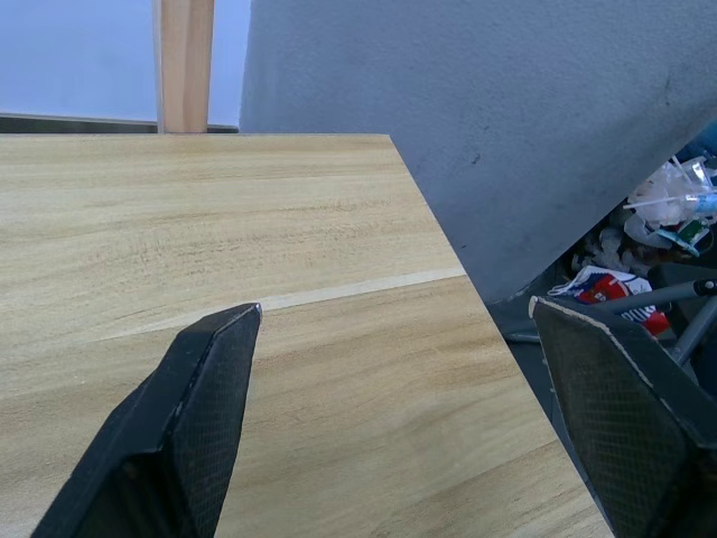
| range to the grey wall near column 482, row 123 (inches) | 21.6 |
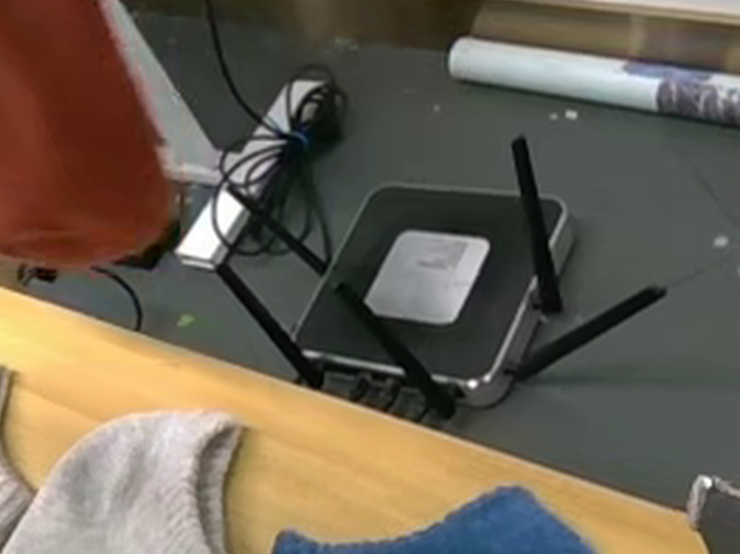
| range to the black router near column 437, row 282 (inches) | 44.6 |
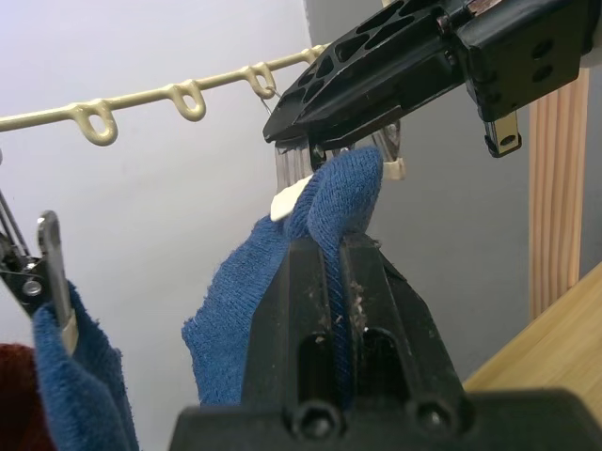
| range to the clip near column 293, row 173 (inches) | 6.0 |
